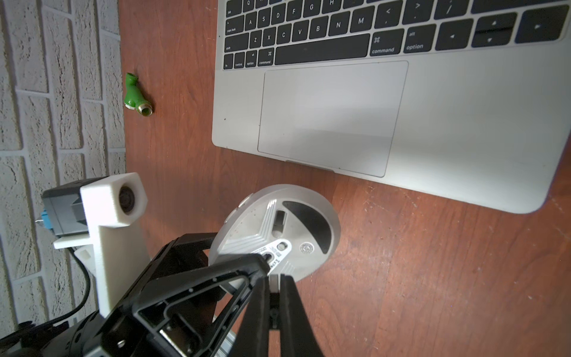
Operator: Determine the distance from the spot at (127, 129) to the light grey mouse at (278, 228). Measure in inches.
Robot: 19.0 inches
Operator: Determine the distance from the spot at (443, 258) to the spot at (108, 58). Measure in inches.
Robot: 27.6 inches
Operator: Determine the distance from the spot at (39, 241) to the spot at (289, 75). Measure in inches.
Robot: 24.3 inches
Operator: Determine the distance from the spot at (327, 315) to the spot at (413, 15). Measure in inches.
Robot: 10.5 inches
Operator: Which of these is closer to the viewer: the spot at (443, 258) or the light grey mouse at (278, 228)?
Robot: The light grey mouse at (278, 228)
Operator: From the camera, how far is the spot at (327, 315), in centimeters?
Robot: 22.0 centimeters
